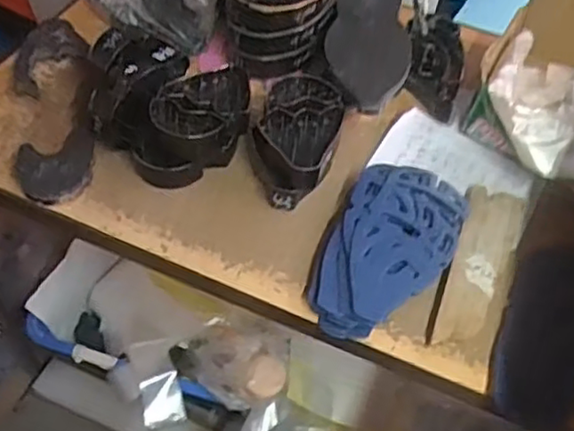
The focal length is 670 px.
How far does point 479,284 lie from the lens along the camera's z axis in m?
0.730

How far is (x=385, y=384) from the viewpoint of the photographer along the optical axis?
43.33 inches

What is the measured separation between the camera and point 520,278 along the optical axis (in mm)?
810

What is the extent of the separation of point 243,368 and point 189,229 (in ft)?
0.879

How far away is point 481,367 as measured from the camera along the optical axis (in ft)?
2.252

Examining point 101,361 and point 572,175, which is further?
point 101,361

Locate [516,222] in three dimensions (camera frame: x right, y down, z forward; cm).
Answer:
(27.1, 0.8, 78.2)

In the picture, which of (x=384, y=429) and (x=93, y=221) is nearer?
(x=93, y=221)

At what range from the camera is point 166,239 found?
759 mm

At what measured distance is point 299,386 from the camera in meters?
1.029

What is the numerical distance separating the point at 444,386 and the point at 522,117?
1.100 feet

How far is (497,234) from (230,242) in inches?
12.18

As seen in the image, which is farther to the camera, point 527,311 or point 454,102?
point 454,102

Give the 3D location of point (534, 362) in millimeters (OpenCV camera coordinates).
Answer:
(296, 176, 790)

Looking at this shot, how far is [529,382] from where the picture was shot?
2.572 feet

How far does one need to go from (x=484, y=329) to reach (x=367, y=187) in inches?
8.01

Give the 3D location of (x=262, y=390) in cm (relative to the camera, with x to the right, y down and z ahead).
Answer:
(-3.4, 24.6, 94.5)

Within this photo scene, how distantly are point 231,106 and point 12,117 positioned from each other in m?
0.279

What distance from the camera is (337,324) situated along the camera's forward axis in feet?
2.244

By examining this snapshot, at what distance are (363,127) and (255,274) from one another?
273 mm

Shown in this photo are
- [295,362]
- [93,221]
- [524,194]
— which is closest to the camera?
[93,221]

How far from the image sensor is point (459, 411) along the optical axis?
40.45 inches

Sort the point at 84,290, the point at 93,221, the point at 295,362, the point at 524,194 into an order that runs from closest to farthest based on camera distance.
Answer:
1. the point at 93,221
2. the point at 524,194
3. the point at 295,362
4. the point at 84,290
